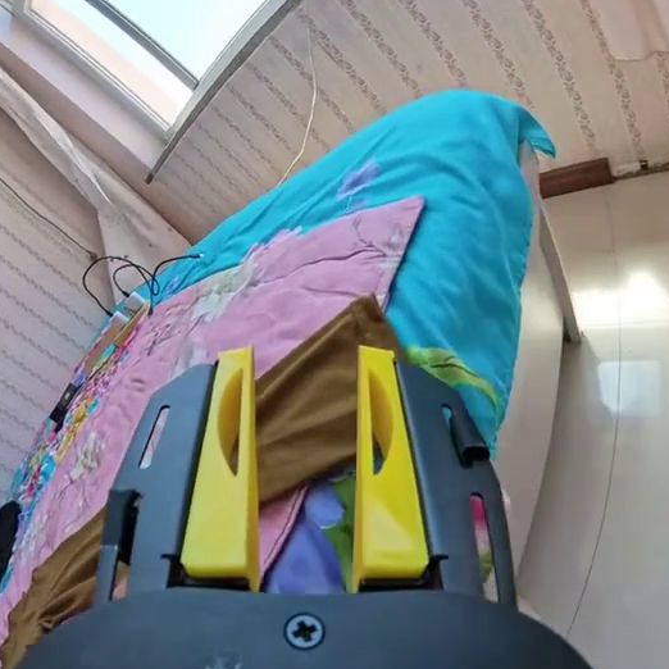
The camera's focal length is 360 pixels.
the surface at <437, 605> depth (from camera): 45 mm
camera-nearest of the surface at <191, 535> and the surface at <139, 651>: the surface at <139, 651>
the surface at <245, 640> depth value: 39 mm
